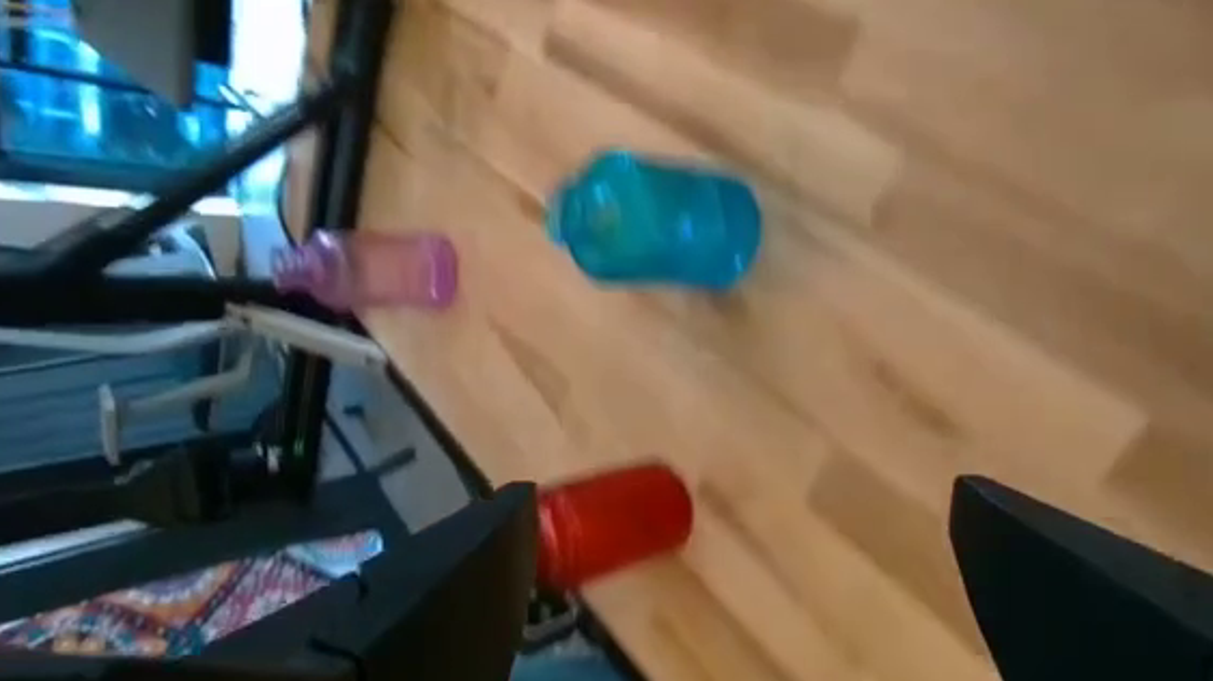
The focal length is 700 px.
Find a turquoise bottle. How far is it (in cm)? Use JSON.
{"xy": [653, 218], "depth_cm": 31.6}
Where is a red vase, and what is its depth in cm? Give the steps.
Position in the image: (619, 513)
Endpoints: (597, 474), (621, 565)
Size in pixels = √((621 − 597)² + (565 − 474)²) = 94 px
True size ≈ 5.3 cm
Depth = focal length × true size ÷ size in pixels = 700 × 5.3 ÷ 94 = 39.5 cm
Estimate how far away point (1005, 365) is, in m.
0.296
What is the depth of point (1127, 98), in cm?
25.6
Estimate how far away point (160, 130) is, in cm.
315.5
